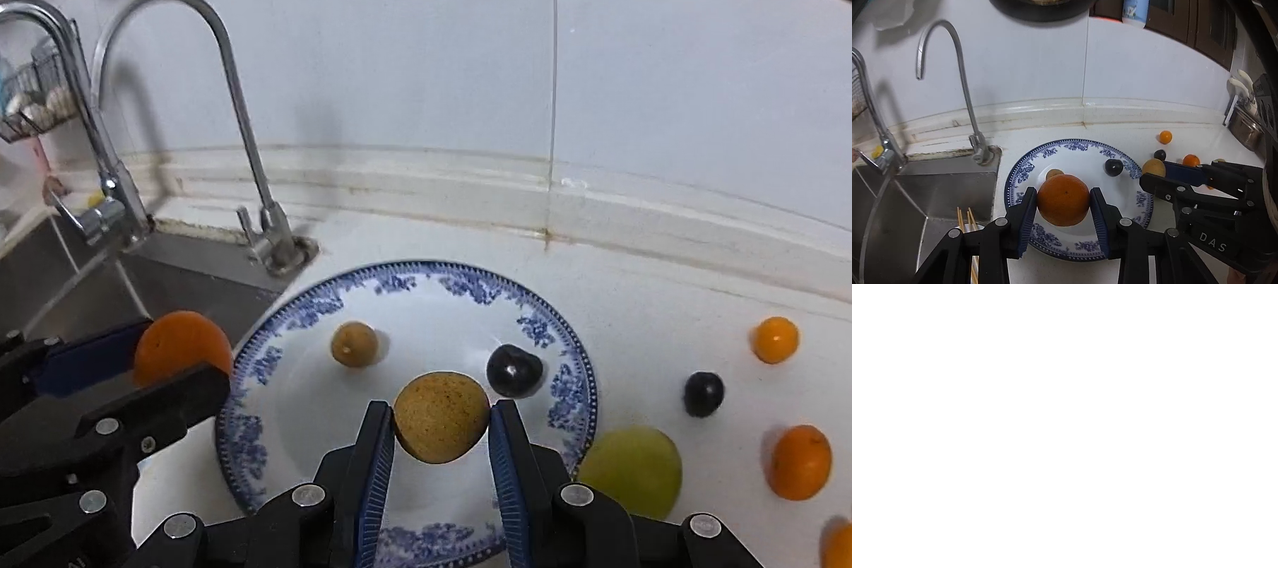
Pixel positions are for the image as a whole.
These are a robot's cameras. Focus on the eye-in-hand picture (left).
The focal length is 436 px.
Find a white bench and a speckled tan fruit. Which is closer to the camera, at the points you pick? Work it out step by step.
White bench: pixel (681, 305), depth ≈ 28.7 cm
Speckled tan fruit: pixel (440, 415), depth ≈ 10.8 cm
Compare the depths: 10.8 < 28.7
Closer to the camera: speckled tan fruit
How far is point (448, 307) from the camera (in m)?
0.293
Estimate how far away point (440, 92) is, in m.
0.324
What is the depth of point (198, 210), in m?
0.465
